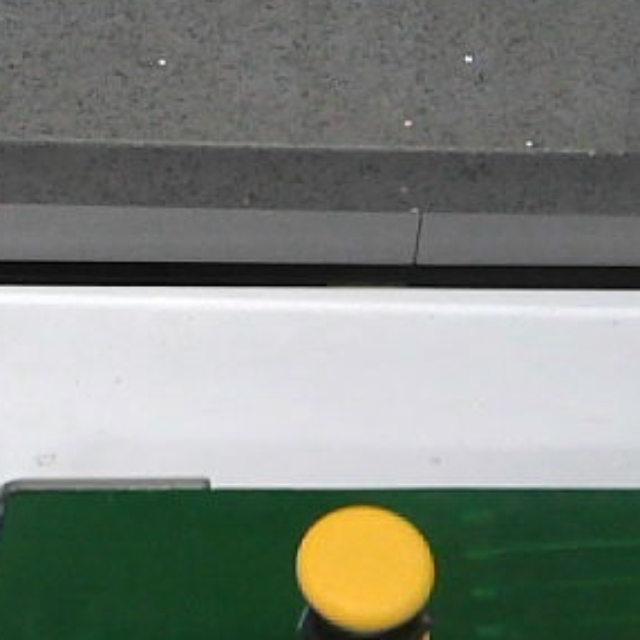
How far back from the lens is the yellow cap at pixel (x=363, y=562)? (in mm) Digits only.
312

The yellow cap at pixel (x=363, y=562) — how wide is it in reality? (in mm) Digits only.
39

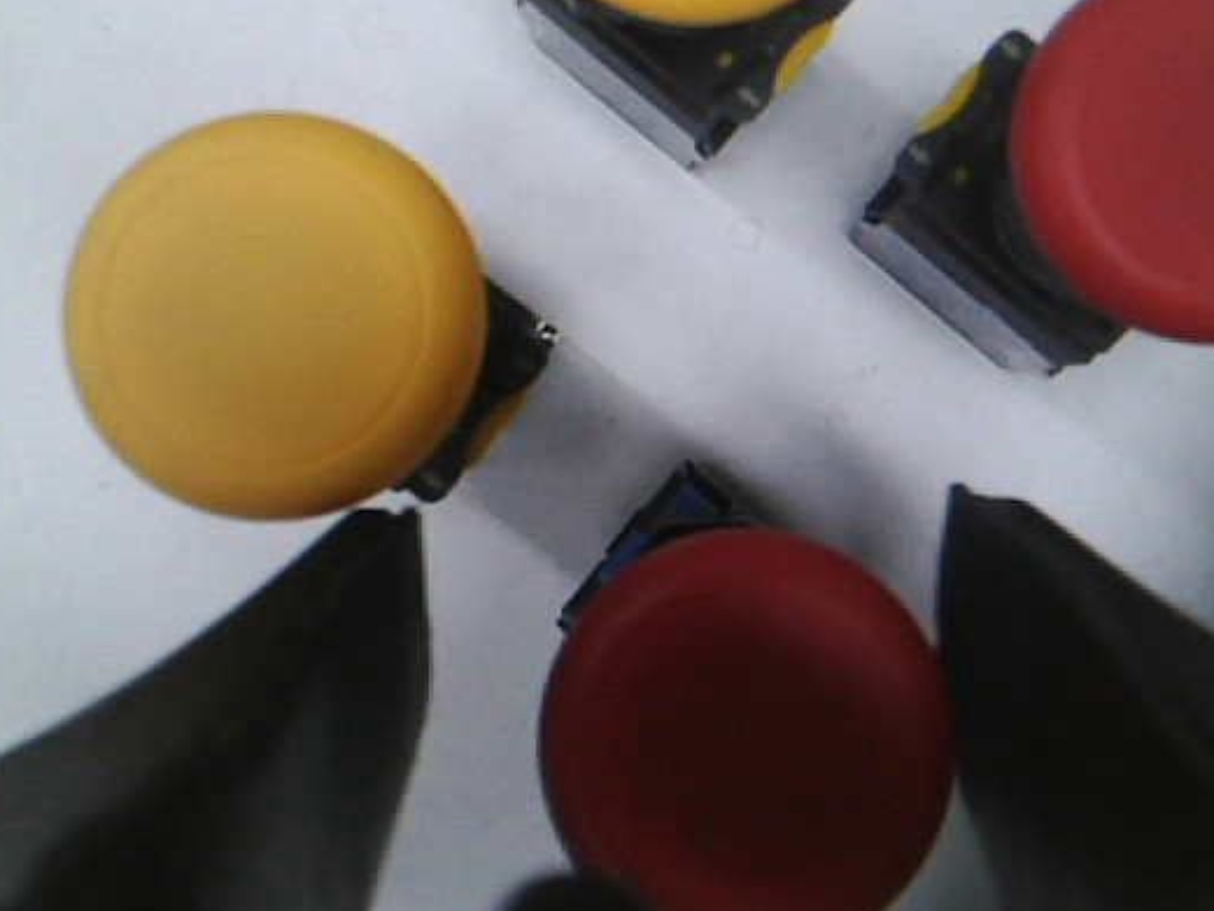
How far back from the lens is the yellow cap at pixel (x=273, y=301)? (in mm) Digits only.
106

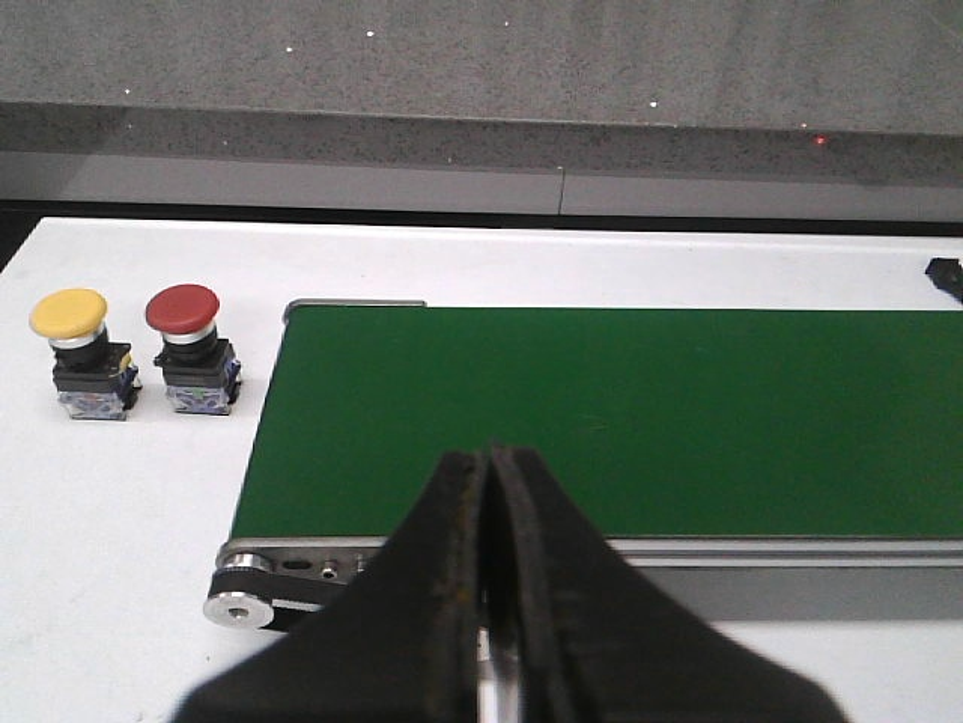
How far back from the lens is the green conveyor belt? (in mm) Digits only.
364

